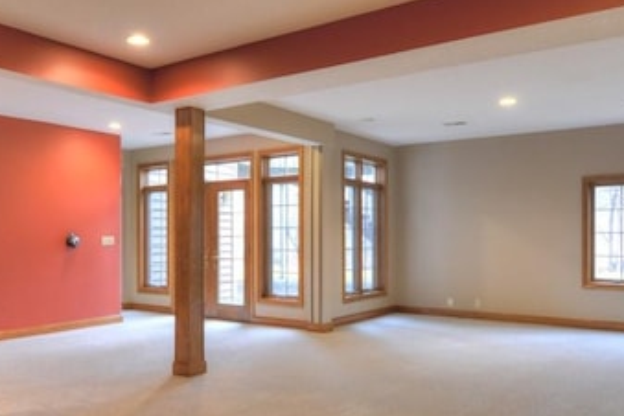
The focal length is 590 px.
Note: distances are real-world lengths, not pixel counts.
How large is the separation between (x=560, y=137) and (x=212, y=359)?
218 inches

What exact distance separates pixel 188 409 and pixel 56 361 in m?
2.09

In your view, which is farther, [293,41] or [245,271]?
[245,271]

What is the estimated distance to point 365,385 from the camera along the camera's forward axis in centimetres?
477

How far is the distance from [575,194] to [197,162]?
537cm

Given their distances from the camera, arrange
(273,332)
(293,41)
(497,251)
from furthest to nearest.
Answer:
(497,251) > (273,332) > (293,41)

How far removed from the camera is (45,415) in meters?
3.78

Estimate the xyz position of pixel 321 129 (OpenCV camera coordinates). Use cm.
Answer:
(9, -95, 739)

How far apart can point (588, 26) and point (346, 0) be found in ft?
4.26

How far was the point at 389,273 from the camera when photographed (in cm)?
912

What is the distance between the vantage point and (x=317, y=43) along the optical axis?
3999 mm

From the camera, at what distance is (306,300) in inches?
298

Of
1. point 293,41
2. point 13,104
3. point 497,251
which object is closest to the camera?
point 293,41

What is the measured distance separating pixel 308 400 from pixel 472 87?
3.33 meters

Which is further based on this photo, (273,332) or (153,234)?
(153,234)

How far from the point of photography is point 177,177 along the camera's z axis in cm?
506

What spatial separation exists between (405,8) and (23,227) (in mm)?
5186

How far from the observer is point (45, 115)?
6600 millimetres

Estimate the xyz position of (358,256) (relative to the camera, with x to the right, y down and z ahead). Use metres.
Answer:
(0.63, 0.70, 8.52)

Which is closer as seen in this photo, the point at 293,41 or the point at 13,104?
the point at 293,41

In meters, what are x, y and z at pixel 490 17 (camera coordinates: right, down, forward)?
(0.95, -1.02, 3.38)

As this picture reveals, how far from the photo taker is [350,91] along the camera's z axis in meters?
5.88

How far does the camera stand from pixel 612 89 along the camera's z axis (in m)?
6.02
